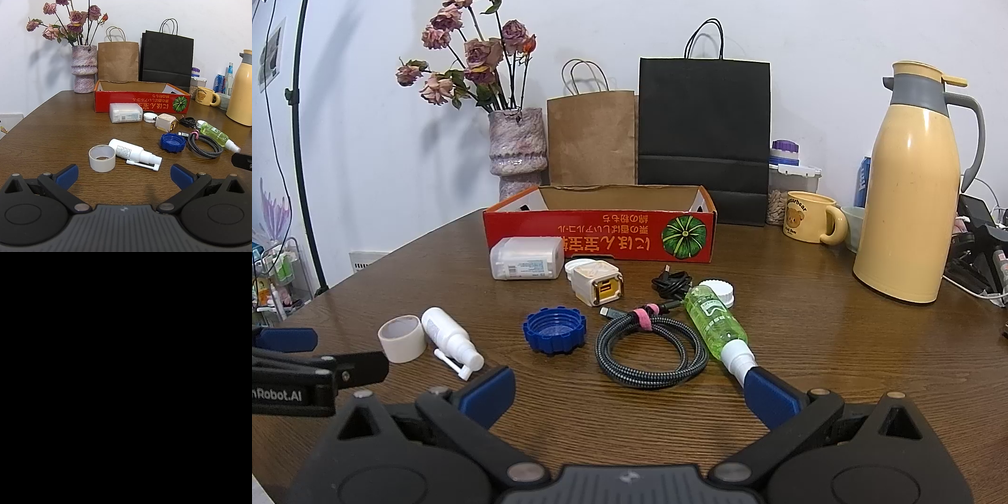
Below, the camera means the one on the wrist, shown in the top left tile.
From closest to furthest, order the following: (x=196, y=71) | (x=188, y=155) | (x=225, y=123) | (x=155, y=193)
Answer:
(x=155, y=193) → (x=188, y=155) → (x=225, y=123) → (x=196, y=71)

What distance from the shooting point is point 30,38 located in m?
0.616

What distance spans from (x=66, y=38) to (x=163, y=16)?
0.523 m

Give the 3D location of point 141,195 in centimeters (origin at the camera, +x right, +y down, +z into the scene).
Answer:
(2.1, 9.7, 18.6)

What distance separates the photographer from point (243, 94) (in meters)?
0.417

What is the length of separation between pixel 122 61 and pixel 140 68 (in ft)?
0.312

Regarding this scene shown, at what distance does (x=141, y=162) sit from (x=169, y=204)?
0.591 ft

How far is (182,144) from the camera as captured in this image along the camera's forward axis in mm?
272

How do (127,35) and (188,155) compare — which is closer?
(188,155)

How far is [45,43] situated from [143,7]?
0.581 meters

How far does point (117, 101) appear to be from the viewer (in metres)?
0.444

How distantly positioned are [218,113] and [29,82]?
106.2cm

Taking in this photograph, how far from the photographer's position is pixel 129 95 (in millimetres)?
440

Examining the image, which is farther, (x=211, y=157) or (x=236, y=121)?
(x=236, y=121)

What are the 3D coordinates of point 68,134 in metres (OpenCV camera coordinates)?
(-0.135, 0.021, 0.324)

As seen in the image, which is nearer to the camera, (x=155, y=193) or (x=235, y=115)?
(x=155, y=193)

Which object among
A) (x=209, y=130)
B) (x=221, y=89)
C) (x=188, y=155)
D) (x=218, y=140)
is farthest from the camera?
(x=221, y=89)

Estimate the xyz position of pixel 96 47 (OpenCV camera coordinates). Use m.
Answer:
(-0.144, -0.383, 0.622)

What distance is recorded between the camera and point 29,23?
434 mm

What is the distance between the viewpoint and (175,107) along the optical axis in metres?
0.479

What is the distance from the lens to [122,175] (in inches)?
8.70

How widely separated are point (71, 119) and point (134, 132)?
7.47 inches

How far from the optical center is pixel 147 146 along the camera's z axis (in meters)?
0.300
